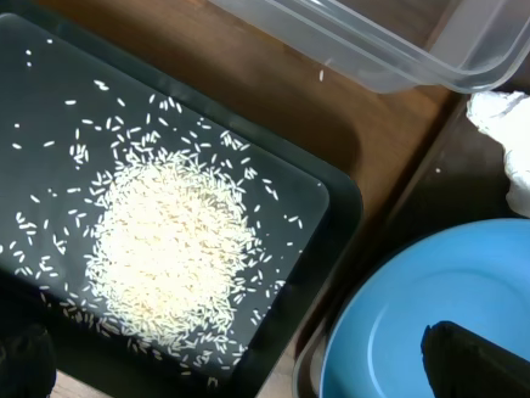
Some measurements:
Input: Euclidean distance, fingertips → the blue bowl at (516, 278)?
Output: approx 0.247 meters
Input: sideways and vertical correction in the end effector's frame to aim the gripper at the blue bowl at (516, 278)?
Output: 0.185 meters right, then 0.084 meters down
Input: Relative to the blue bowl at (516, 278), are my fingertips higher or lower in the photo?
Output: lower
